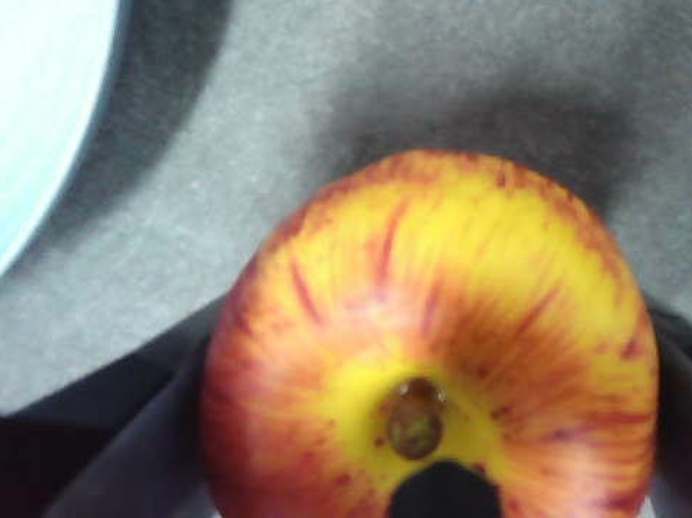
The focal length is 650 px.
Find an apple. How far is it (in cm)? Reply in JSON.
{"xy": [444, 308], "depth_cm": 8.1}
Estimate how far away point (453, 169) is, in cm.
9.3
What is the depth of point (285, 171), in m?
0.143
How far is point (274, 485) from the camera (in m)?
0.085
